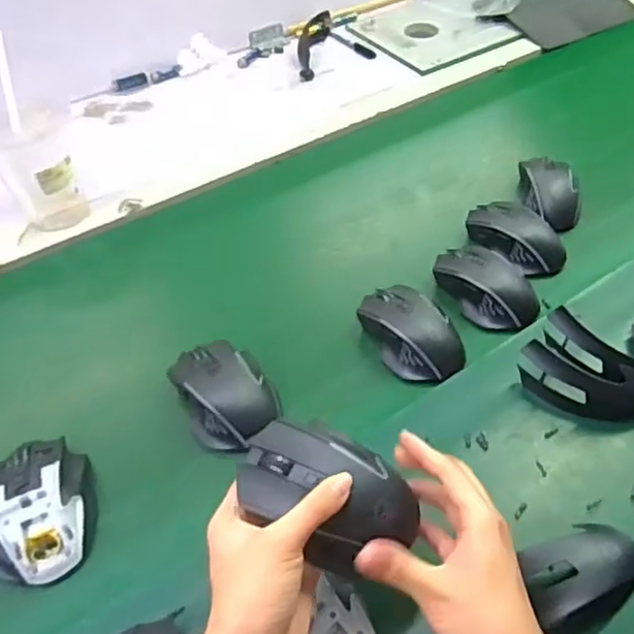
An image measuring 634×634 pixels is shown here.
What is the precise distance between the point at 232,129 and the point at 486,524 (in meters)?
0.670

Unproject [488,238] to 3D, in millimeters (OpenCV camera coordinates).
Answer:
(188, -86, 696)

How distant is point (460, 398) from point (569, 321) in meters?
0.117

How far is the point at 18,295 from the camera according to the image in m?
0.777

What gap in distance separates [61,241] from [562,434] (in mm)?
577

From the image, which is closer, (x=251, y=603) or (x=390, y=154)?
(x=251, y=603)

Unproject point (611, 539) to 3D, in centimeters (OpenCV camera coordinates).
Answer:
(21.1, 15.9, 45.4)

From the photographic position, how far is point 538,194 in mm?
719

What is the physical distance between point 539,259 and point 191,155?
0.465 m

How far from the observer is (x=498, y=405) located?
0.564 m

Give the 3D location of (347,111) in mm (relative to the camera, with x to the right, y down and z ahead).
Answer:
(46, -286, 912)

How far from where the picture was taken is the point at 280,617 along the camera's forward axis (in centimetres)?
37.1

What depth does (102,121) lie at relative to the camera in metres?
0.942

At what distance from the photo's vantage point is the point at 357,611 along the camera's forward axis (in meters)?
0.446

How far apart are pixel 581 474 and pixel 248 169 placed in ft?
1.812

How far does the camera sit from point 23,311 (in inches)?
30.69

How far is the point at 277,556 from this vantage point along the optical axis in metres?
0.382

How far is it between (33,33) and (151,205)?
293mm

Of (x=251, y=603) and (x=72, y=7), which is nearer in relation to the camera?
(x=251, y=603)

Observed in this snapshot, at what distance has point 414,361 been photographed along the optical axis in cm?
59.8
